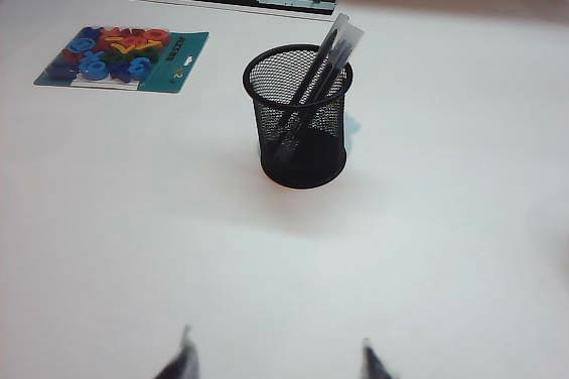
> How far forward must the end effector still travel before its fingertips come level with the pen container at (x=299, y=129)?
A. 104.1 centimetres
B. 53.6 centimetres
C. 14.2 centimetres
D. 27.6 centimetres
D. 27.6 centimetres
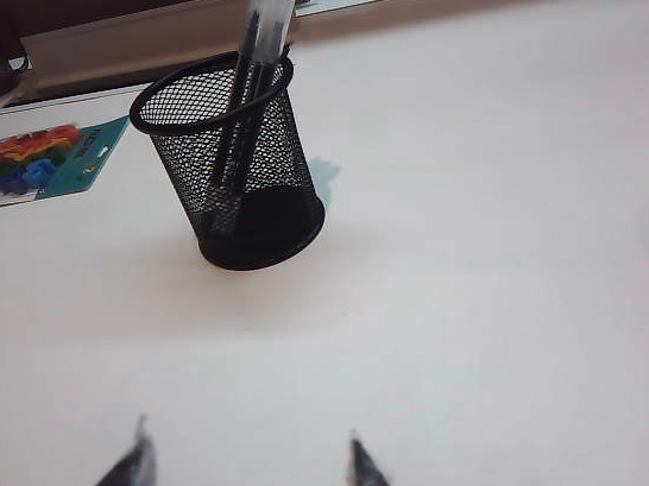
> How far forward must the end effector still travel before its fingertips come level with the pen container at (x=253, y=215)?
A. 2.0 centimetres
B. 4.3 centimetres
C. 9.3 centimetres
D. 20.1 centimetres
D. 20.1 centimetres
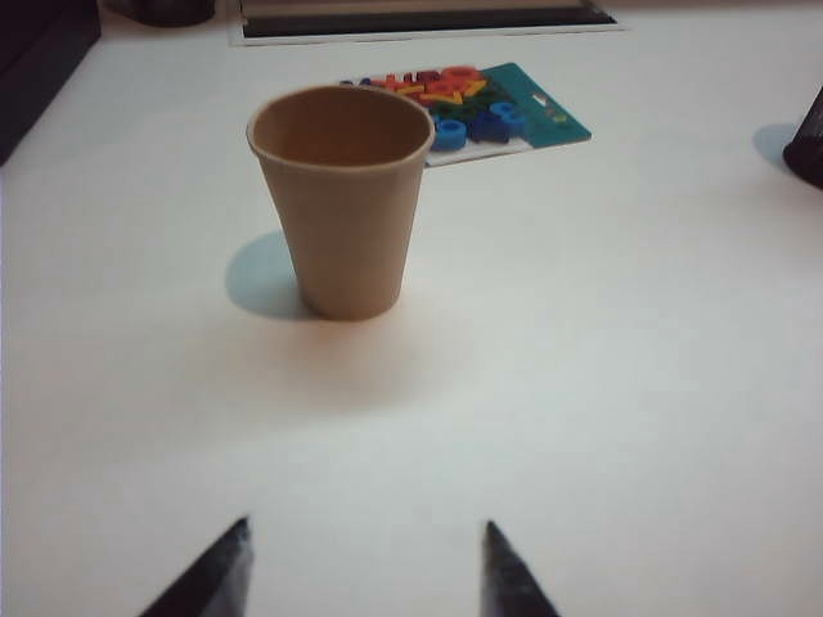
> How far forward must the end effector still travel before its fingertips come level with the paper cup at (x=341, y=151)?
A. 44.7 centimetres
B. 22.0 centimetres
B. 22.0 centimetres
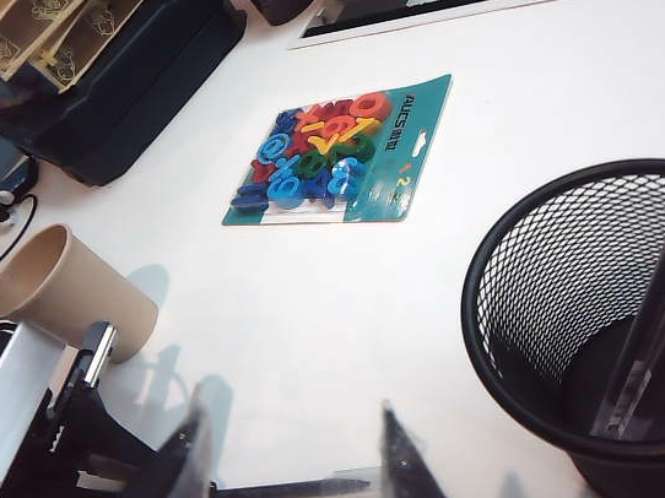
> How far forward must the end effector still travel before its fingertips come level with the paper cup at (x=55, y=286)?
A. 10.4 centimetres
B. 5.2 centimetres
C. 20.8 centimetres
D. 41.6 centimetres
C. 20.8 centimetres
